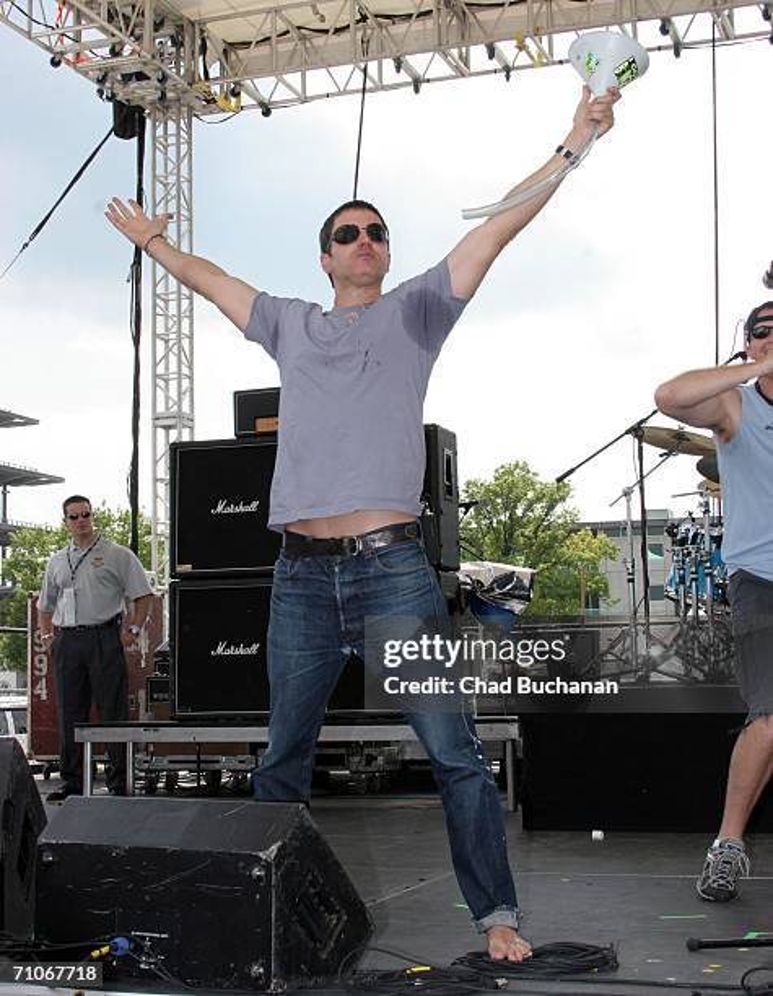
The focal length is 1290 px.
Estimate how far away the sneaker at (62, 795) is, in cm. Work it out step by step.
Opposite edges: (46, 800), (81, 787)
Real size across the view ≈ 19.9 cm
Apparent size = √((81 - 46)² + (800 - 787)²) = 37 px
Distance = focal length × real size / apparent size = 1290 × 19.9 / 37 = 693.8 cm
